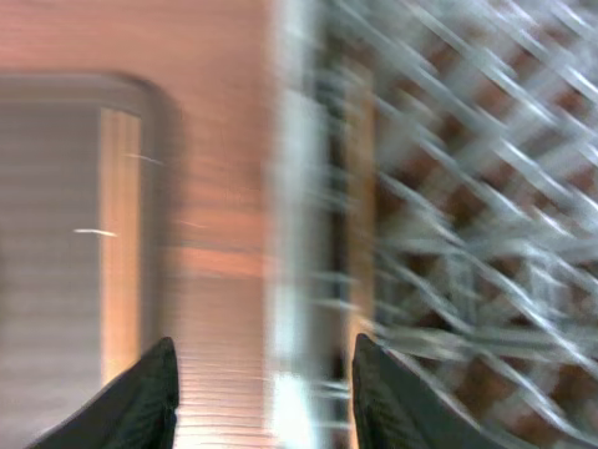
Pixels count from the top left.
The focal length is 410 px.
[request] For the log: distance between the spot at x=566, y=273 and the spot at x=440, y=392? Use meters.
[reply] 0.109 m
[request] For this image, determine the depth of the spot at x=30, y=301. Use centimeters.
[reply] 23.7 cm
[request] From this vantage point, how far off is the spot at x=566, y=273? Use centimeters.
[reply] 26.8 cm
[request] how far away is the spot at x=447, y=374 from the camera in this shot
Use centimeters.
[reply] 25.2 cm
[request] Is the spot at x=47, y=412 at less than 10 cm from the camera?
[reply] no
